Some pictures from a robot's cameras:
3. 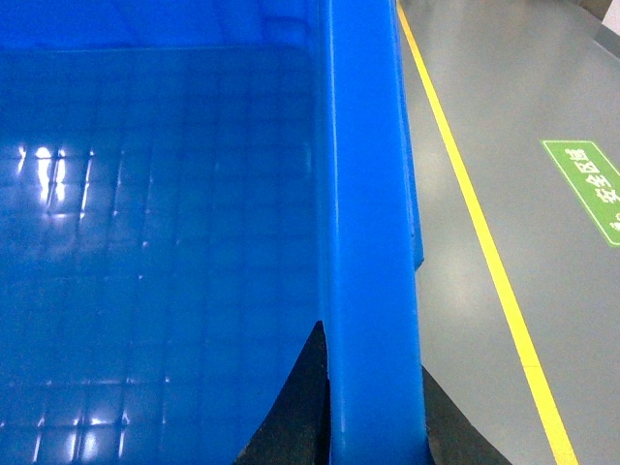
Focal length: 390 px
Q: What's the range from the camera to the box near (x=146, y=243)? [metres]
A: 0.24
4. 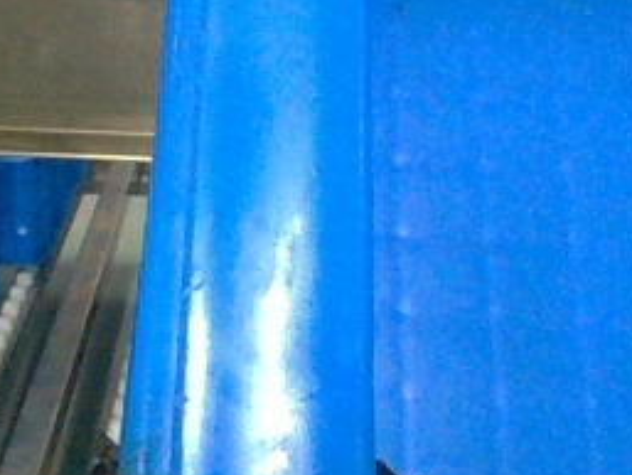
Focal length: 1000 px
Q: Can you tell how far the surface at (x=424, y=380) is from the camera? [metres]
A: 0.22
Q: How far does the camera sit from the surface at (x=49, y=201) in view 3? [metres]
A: 0.25
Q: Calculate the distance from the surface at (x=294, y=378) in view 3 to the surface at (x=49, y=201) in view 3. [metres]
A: 0.26
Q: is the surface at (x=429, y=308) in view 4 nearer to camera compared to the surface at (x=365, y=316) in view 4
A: no
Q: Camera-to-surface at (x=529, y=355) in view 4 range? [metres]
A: 0.25
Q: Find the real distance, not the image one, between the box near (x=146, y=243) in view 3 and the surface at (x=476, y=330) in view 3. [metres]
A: 1.24
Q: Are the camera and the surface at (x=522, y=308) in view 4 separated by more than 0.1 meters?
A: yes
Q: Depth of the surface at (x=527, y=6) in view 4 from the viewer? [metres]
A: 0.29
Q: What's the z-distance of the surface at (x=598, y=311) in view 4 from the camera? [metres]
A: 0.26
